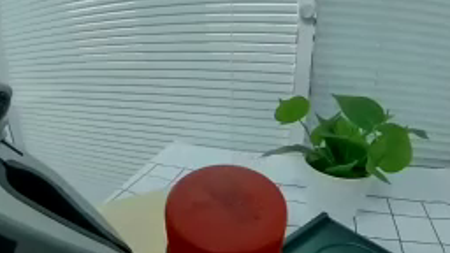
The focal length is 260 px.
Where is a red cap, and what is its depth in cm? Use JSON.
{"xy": [225, 215], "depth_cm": 7.6}
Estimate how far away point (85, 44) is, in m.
0.703
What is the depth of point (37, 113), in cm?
86.3
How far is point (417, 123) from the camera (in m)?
0.533
